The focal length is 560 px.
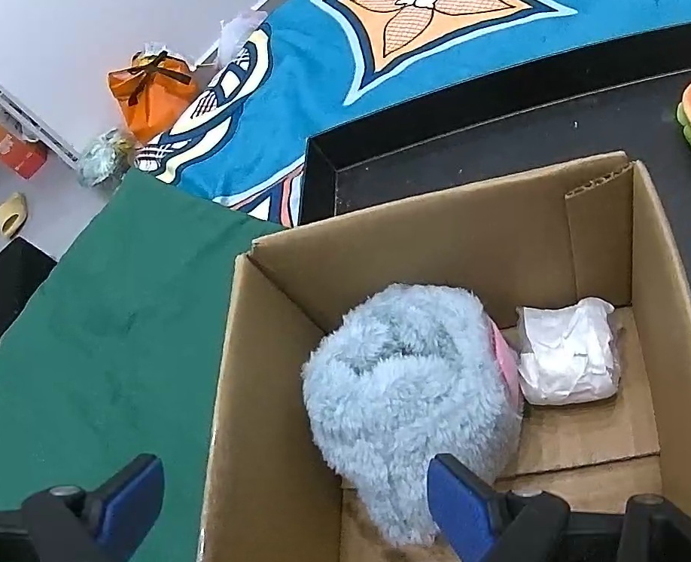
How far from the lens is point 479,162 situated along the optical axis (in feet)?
1.062

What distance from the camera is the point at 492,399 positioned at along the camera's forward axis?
0.580 feet

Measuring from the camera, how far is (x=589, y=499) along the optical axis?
200 millimetres

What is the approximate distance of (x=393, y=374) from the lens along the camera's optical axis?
0.190 metres

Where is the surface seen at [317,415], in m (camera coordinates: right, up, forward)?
(-0.010, -0.047, 0.194)

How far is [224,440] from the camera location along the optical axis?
18.2 cm

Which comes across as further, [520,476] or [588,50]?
[588,50]

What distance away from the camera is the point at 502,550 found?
7.4cm

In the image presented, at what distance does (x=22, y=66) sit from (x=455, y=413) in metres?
1.373

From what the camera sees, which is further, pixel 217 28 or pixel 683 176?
pixel 217 28

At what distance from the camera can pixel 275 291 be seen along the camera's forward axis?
23.1 centimetres

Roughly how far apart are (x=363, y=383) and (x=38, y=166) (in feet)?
6.459

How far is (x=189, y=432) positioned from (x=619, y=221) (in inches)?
10.55

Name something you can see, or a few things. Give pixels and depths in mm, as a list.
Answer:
- green cloth (80,369): 410 mm
- fluffy light-blue plush (404,401): 183 mm
- cardboard box (682,310): 136 mm

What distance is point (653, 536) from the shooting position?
7.7 cm

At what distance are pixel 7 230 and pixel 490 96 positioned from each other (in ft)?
5.735

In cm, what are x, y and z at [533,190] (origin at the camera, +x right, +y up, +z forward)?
(6.4, 3.2, 18.3)

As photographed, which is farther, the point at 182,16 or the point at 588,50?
the point at 182,16
